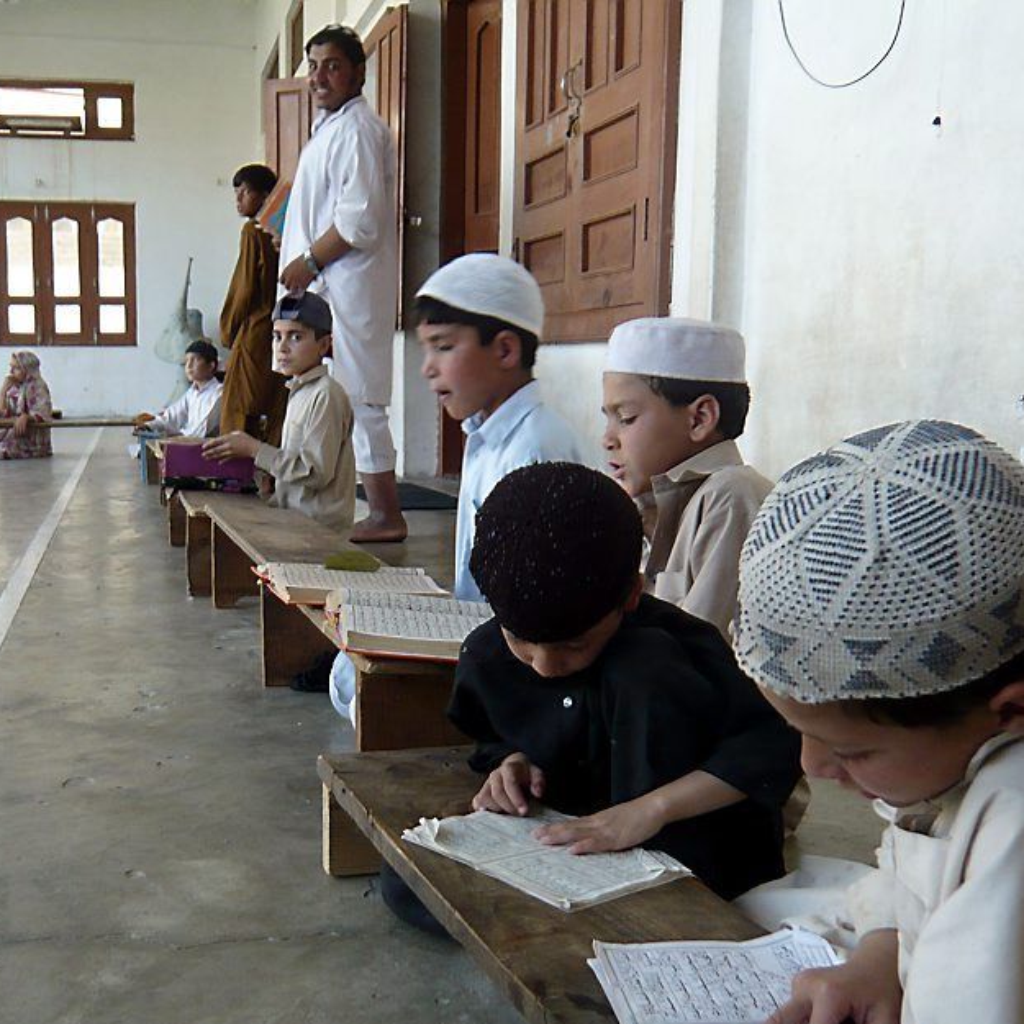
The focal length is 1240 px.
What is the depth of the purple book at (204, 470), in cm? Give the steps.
Endpoints: (159, 463), (257, 470)
True span ≈ 35.2 cm
Apparent span = √((257 - 159)² + (470 - 463)²) = 98 px
Depth = focal length · true span / apparent span = 1240 · 35.2 / 98 = 445.4 cm
